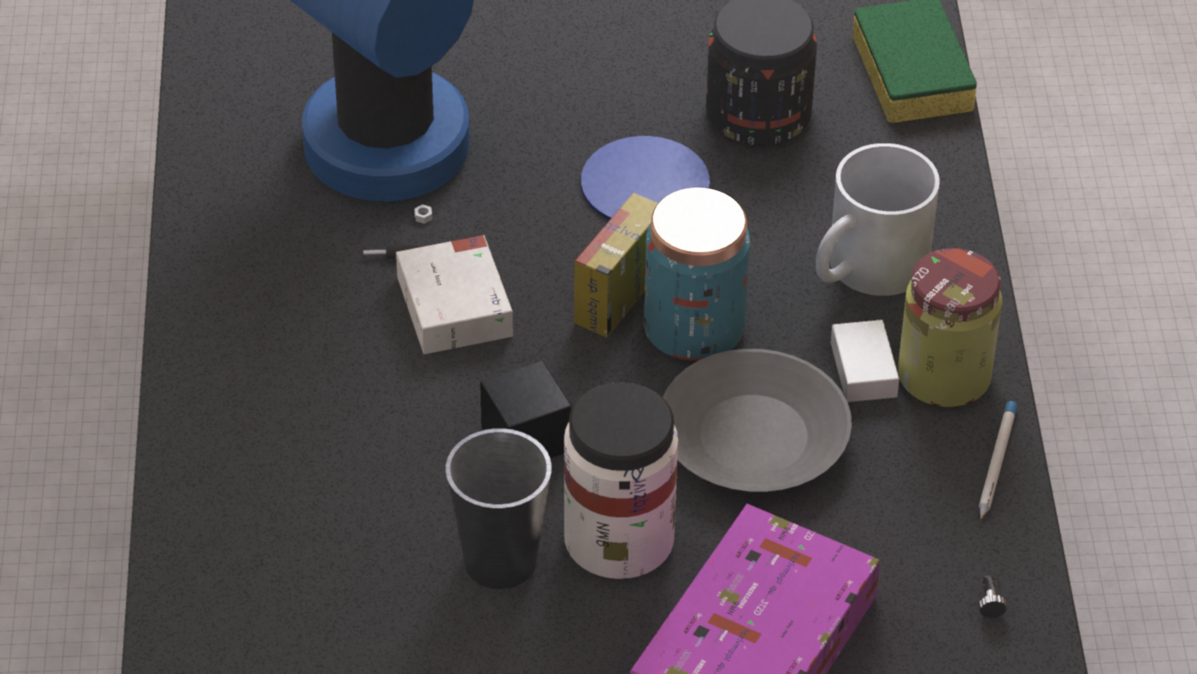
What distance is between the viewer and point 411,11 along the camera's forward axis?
2411mm

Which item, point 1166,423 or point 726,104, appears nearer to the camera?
point 726,104

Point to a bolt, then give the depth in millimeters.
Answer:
[991, 600], 2237 millimeters

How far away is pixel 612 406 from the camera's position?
2209mm

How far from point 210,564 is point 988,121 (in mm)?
1482

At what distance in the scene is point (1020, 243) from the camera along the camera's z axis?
3.392 m

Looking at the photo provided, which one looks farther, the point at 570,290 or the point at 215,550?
the point at 570,290

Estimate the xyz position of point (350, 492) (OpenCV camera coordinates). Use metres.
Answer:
(-0.179, 0.112, 2.325)

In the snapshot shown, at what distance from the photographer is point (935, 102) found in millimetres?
2594

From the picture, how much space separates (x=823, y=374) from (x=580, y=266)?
19.8 centimetres

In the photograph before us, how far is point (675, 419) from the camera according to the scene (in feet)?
7.732

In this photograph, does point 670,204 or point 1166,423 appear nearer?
point 670,204

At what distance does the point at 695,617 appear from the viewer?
2195 mm

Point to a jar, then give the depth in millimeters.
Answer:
(696, 274), 2345 millimeters

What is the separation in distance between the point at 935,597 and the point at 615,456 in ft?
0.859

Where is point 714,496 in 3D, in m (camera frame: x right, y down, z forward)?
(0.084, 0.115, 2.326)

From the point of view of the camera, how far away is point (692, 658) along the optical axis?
217.1cm

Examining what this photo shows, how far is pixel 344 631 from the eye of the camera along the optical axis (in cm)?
223.7

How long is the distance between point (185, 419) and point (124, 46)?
1.302 meters
